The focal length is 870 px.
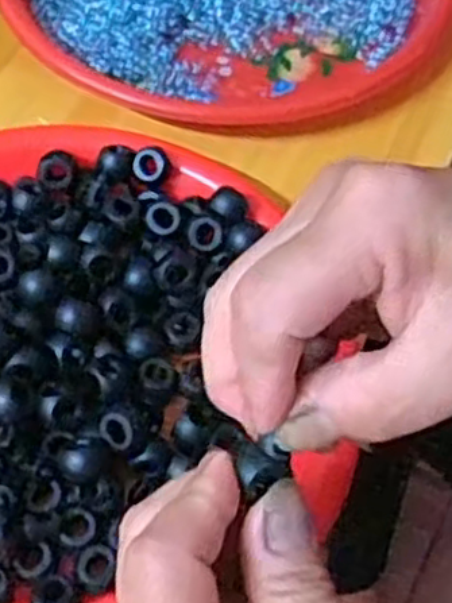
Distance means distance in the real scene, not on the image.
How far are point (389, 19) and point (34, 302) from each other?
256 mm

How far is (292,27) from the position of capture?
46.1 cm

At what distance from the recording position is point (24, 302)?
328 mm

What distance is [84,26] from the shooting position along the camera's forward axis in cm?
43.6

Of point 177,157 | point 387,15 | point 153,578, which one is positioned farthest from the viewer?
point 387,15

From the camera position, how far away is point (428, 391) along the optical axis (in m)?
0.22

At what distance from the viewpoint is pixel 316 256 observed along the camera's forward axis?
0.22m

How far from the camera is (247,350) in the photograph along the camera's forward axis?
0.22 metres

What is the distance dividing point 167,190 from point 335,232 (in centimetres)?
18.3

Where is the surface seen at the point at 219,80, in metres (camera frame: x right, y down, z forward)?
(-0.004, -0.113, 0.442)

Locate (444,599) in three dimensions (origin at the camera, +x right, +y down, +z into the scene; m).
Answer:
(0.162, 0.224, 0.690)

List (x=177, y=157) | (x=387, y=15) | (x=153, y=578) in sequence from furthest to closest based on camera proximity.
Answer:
(x=387, y=15) > (x=177, y=157) > (x=153, y=578)

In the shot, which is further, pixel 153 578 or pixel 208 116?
pixel 208 116

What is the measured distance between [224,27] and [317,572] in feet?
1.01

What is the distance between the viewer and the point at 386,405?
227 mm

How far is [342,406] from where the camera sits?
0.23 meters

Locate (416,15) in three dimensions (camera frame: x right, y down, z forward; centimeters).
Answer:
(9.9, -15.1, 46.9)

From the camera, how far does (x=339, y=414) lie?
231 mm

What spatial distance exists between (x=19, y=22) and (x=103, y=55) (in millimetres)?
45

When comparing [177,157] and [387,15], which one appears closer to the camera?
[177,157]

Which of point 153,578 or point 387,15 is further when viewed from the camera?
point 387,15

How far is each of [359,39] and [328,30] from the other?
1.7 centimetres

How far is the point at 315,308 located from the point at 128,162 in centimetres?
18.1
